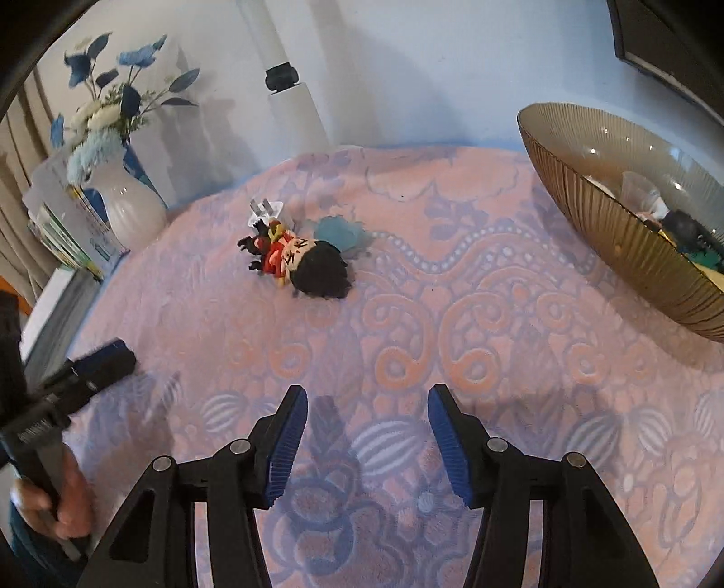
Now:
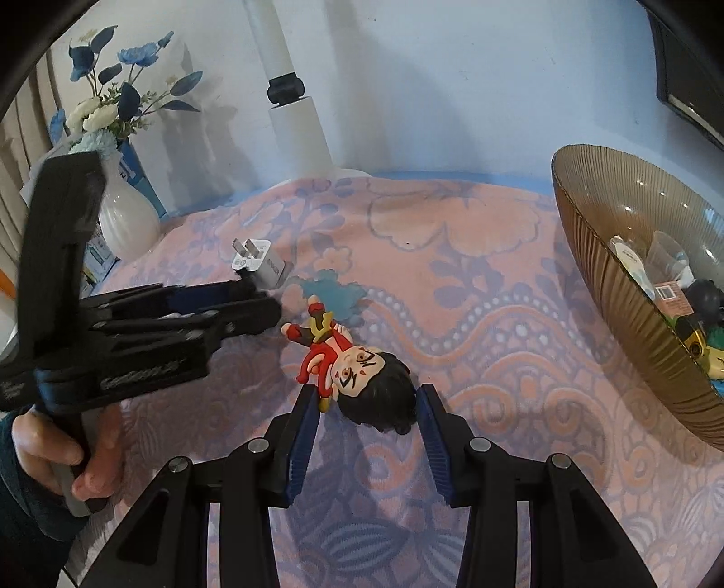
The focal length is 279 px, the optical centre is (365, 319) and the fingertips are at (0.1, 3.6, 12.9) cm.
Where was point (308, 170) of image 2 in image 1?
[307, 148]
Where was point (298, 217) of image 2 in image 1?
[303, 185]
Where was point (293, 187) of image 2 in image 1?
[295, 162]
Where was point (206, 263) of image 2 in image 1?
[218, 235]
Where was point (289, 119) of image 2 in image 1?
[286, 104]
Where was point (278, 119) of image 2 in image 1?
[276, 104]
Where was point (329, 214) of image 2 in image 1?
[330, 179]
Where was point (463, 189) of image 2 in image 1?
[447, 152]
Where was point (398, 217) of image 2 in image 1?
[392, 176]
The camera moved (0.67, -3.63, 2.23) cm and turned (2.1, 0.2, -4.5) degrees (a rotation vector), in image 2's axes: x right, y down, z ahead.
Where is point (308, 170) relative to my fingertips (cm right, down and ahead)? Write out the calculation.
Match in image 1: (307, 148)
Lens distortion: too large to triangulate
Depth ≈ 25.1 cm
Right of the camera ≈ -5.7 cm
Down from the camera ≈ -15.2 cm
From the fingertips = (right, down, depth) − fingertips = (-5.7, -15.2, 25.1) − (0.1, 3.6, 12.9) = (-5.8, -18.8, 12.2) cm
Would closing now pinch that exact spot? no
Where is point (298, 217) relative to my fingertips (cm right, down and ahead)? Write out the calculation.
Match in image 1: (303, 185)
Lens distortion: too large to triangulate
Depth ≈ 22.5 cm
Right of the camera ≈ -5.8 cm
Down from the camera ≈ -8.8 cm
From the fingertips = (right, down, depth) − fingertips = (-5.8, -8.8, 22.5) − (0.1, 3.6, 12.9) = (-5.9, -12.4, 9.6) cm
Would closing now pinch that exact spot? no
